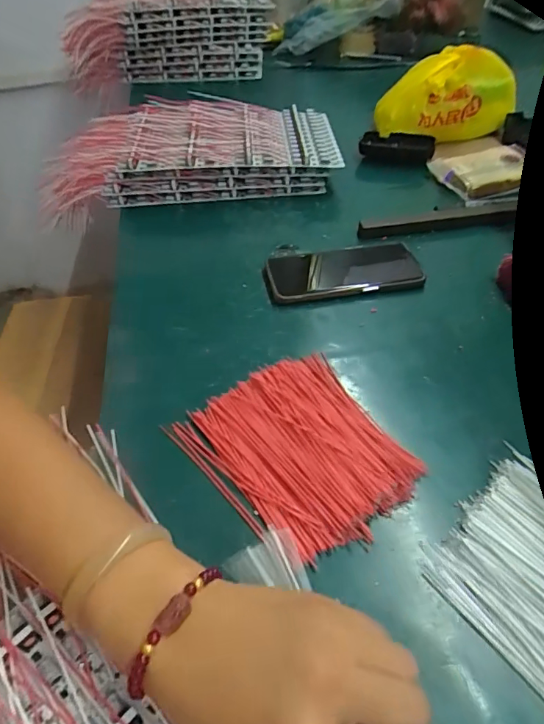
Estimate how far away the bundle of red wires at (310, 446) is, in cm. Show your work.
Edge pixels: (227, 391), (370, 543)
Physical span across the line of sight ≈ 15.7 cm
Span in pixels = √((370 - 227)² + (543 - 391)²) = 209 px
Focal length ≈ 470 px
Distance = focal length · physical span / span in pixels = 470 · 15.7 / 209 = 35.3 cm
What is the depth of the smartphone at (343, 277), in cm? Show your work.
Edge pixels: (264, 282), (419, 263)
Physical span across the line of sight ≈ 16.9 cm
Span in pixels = √((419 - 264)² + (282 - 263)²) = 156 px
Distance = focal length · physical span / span in pixels = 470 · 16.9 / 156 = 50.9 cm
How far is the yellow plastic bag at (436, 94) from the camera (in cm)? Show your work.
Edge pixels: (377, 102), (516, 102)
Physical span across the line of sight ≈ 20.6 cm
Span in pixels = 516 - 377 = 139 px
Distance = focal length · physical span / span in pixels = 470 · 20.6 / 139 = 69.7 cm
